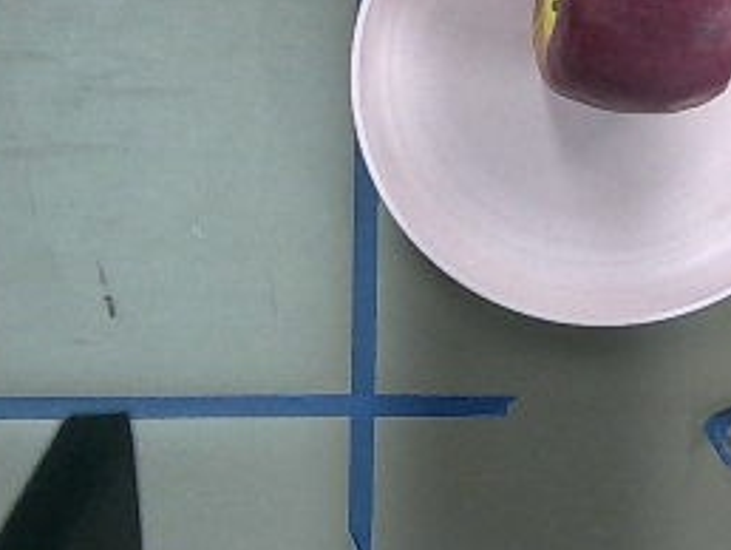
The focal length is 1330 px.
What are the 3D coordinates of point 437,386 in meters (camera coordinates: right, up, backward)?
(0.030, -0.046, -0.558)

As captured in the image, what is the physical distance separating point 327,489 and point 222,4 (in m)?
0.210

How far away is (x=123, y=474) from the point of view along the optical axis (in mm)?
143

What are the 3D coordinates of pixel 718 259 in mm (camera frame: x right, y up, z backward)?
(139, 6, -520)

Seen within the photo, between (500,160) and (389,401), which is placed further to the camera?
(389,401)

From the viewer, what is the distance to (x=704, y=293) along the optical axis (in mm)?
516

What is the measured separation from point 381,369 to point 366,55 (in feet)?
0.458

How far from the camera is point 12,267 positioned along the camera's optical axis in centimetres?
53.8

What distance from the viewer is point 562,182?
52.1 cm

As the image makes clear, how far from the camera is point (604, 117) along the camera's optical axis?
0.512m

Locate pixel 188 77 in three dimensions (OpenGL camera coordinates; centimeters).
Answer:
(-6.8, 7.6, -51.0)

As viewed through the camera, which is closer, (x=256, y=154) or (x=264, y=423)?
(x=256, y=154)

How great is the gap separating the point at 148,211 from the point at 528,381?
0.559ft

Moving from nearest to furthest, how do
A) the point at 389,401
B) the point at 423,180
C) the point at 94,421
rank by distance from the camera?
the point at 94,421 → the point at 423,180 → the point at 389,401

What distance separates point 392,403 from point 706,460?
13.7cm

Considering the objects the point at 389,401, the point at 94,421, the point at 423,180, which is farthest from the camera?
the point at 389,401

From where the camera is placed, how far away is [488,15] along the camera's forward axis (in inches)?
19.55

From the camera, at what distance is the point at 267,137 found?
1.703 feet

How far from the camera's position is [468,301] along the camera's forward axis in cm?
54.4

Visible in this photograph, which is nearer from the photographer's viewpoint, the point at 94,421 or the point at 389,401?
the point at 94,421

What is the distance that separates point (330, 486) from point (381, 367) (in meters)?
0.058

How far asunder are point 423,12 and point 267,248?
0.377 ft

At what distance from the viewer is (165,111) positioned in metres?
0.515
